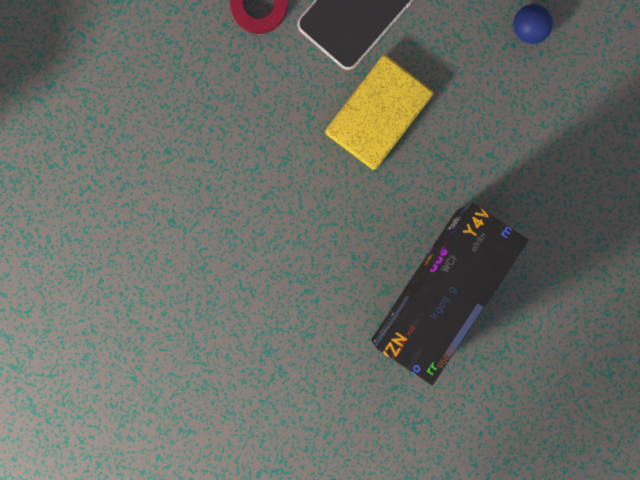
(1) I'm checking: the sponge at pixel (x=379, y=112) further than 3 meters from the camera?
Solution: No
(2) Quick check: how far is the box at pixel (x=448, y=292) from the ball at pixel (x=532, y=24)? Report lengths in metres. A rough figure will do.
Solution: 0.3 meters
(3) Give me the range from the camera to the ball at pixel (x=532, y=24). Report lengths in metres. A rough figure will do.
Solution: 1.7 meters
